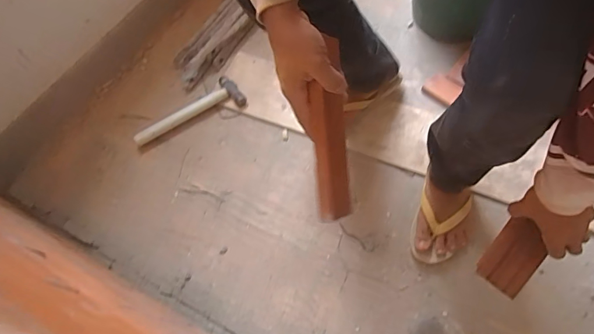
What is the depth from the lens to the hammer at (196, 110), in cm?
96.3
